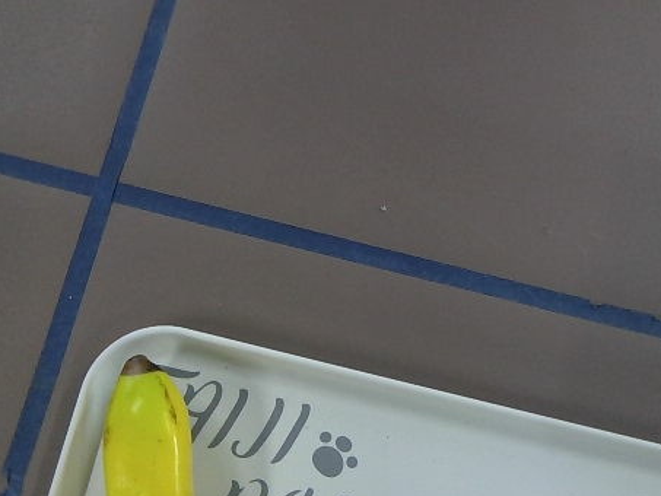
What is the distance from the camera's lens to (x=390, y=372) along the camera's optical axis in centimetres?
30.6

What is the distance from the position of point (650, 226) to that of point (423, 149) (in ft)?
0.382

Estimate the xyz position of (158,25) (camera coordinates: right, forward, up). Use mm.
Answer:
(-83, 341, 108)

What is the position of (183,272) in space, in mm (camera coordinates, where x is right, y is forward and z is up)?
(-67, 315, -11)

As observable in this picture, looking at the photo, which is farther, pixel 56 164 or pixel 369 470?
pixel 56 164

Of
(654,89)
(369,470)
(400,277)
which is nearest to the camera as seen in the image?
(369,470)

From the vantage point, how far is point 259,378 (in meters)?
0.304

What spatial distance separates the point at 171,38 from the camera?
340 millimetres

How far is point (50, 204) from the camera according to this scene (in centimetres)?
32.1

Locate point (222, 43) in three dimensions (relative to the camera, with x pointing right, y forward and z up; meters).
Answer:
(-0.052, 0.340, 0.099)

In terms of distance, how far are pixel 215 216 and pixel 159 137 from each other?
46 mm

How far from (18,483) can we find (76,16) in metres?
0.218

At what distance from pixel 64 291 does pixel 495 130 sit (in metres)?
0.216

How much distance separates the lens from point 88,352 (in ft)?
1.006

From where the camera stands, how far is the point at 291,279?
1.034 feet

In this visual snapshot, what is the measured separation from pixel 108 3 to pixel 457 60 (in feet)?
0.566

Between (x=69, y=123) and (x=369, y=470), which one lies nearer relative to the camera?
(x=369, y=470)

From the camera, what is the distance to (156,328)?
0.300 m

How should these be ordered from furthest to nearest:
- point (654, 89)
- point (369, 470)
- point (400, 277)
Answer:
point (654, 89), point (400, 277), point (369, 470)

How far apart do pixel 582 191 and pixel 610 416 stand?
10.8cm

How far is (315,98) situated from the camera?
33.4 centimetres

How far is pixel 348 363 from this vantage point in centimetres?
30.7
